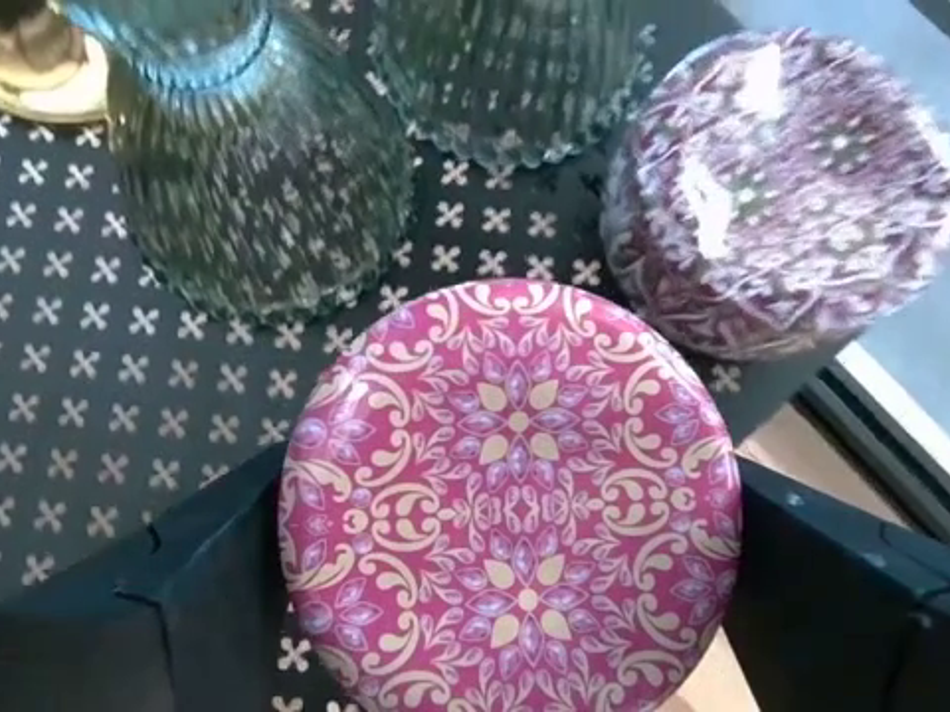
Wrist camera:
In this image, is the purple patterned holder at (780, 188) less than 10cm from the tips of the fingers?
Yep.

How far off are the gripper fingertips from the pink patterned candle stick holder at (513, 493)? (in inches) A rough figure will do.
1in away.

